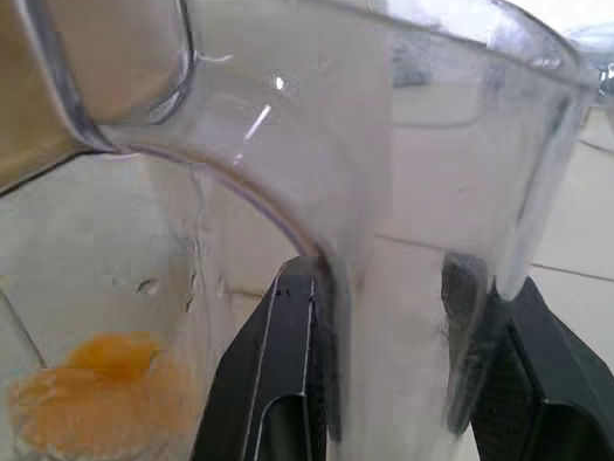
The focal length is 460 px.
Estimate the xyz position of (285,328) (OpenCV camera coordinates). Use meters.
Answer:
(-0.003, 0.015, 0.069)

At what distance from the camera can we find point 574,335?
7.0 centimetres

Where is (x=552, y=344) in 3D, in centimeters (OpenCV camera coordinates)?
(3.6, 1.7, 6.6)

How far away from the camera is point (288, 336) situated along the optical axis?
2.65 inches

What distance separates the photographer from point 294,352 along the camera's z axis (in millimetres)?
65

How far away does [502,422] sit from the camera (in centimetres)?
6.6

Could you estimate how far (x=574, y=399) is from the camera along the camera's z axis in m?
0.06

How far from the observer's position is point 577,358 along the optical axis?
0.07 m

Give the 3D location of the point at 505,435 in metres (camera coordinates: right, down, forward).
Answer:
(0.029, 0.030, 0.065)

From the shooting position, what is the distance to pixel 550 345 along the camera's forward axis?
66mm

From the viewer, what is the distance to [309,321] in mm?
70

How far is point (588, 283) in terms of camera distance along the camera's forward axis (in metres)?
0.25
